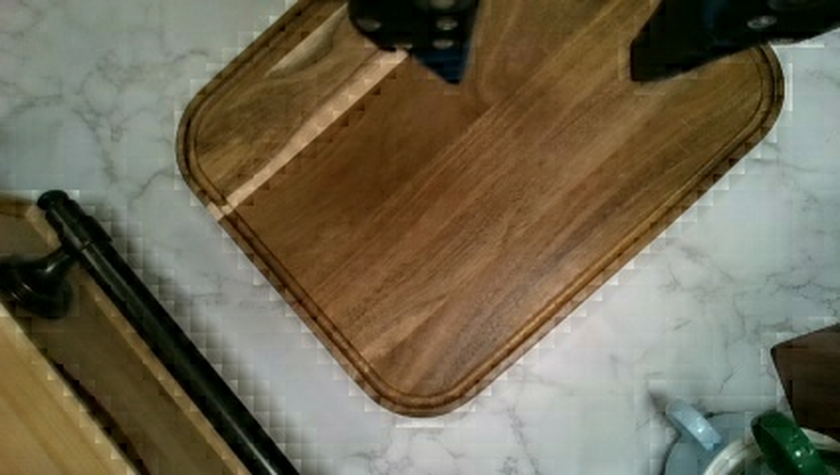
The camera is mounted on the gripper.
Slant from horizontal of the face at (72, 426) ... 1°
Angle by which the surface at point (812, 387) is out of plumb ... 17°
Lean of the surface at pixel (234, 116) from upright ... 87°
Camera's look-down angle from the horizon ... 84°
